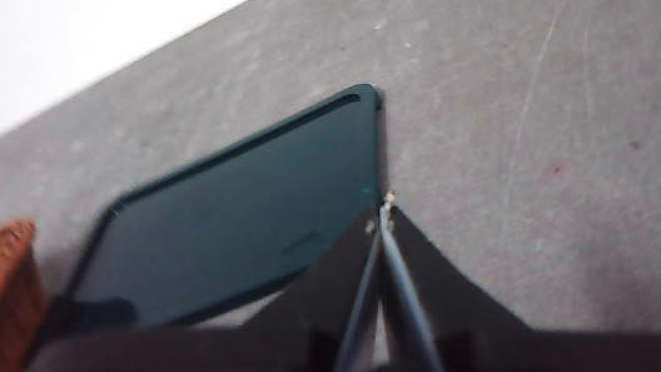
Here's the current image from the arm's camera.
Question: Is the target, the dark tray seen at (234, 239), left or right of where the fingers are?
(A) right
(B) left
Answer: B

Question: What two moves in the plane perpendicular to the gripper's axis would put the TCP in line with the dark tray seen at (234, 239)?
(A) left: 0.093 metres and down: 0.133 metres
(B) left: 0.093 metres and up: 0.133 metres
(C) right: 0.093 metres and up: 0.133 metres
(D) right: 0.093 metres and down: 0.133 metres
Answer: A

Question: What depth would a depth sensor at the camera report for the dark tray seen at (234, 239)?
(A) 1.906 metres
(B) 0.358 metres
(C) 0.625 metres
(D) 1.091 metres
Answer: B

